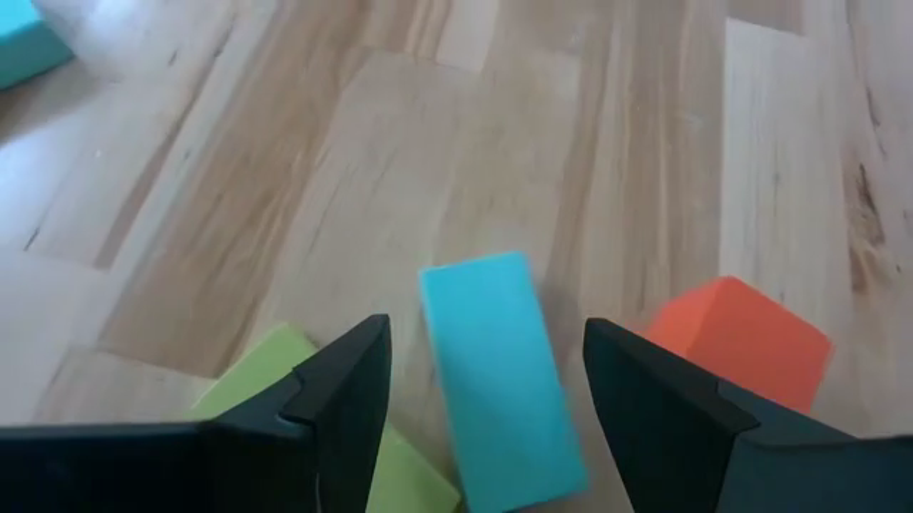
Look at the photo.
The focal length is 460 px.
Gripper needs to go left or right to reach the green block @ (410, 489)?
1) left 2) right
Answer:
1)
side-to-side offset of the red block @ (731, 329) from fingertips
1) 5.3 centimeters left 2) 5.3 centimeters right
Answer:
2)
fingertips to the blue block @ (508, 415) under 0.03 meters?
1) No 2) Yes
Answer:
2)
